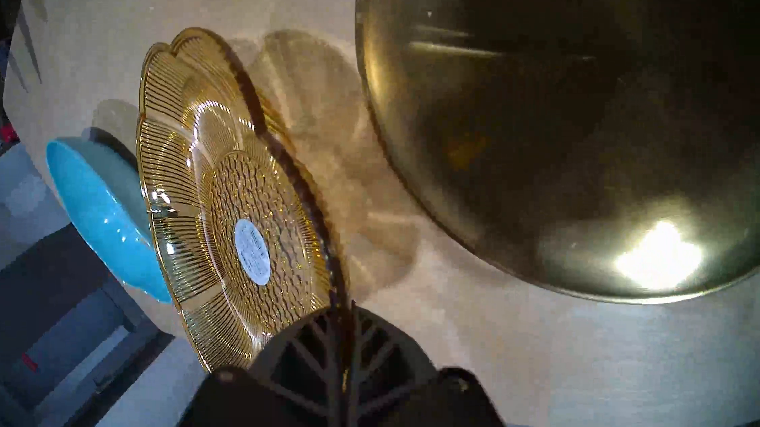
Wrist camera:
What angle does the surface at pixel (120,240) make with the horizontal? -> 48 deg.
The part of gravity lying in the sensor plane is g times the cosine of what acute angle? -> 48 deg.
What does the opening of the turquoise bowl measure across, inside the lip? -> 205mm.
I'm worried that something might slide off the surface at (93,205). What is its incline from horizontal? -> 49 deg.
